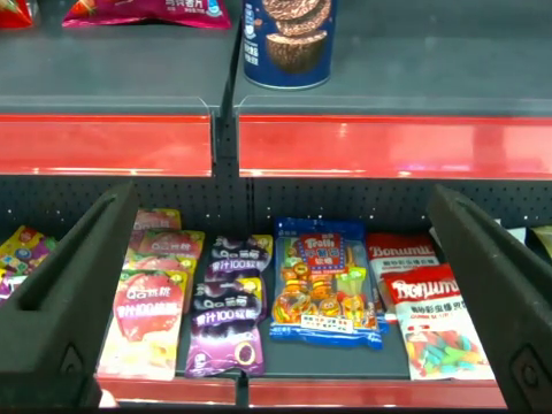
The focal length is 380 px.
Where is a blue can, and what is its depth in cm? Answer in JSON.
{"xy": [289, 24], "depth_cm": 23.6}
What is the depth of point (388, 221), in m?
0.725
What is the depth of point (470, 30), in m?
0.366
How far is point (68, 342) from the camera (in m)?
0.078
